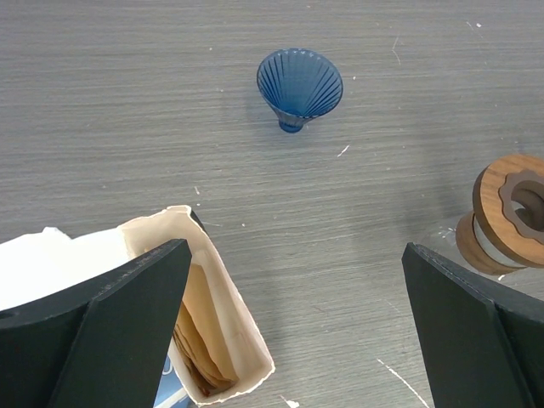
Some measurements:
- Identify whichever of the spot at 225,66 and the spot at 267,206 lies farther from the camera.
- the spot at 225,66
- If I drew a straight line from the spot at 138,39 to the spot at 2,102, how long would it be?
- 17.8 cm
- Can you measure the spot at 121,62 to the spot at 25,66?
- 11.0 cm
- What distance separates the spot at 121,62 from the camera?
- 48.8 cm
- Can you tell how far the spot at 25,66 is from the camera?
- 47.4 cm
